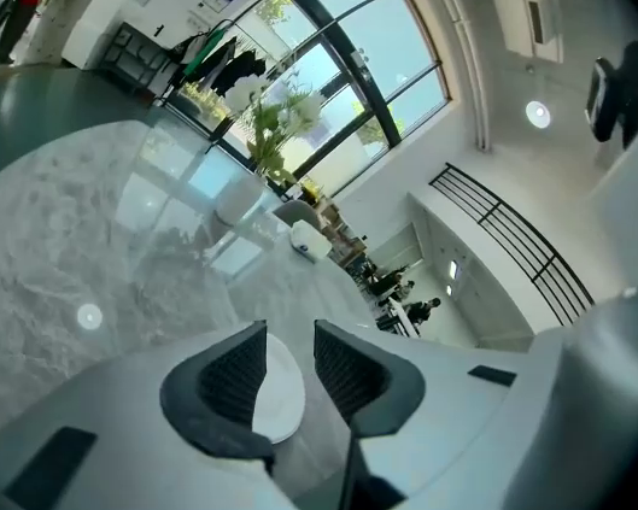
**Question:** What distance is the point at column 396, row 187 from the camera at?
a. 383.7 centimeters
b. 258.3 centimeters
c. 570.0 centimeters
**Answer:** a

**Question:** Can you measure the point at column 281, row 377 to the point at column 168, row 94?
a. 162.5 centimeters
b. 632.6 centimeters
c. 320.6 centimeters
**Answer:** c

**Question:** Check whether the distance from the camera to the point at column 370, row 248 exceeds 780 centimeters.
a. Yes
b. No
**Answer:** b

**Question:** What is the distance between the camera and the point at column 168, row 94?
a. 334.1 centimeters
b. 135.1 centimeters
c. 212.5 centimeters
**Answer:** b

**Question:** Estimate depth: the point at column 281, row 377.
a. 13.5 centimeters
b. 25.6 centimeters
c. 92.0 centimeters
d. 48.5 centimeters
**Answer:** b

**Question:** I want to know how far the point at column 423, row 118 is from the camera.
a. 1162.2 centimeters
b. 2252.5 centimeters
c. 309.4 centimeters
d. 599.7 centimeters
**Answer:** c

